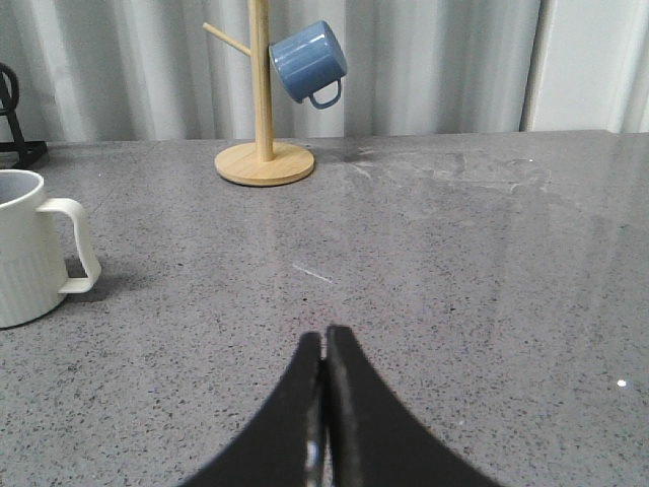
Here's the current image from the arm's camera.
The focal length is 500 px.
Input: More than 200 mm between the camera and the cup at (24, 250)?
A. Yes
B. No
Output: A
Input: Which of the grey speckled counter at (457, 284) and the wooden mug tree at (263, 111) is at the front, depth-wise?
A. the wooden mug tree
B. the grey speckled counter
Output: B
Input: Depth of the spot at pixel (185, 392) from the viewer?
A. 1182 mm
B. 607 mm
C. 160 mm
D. 312 mm
Output: D
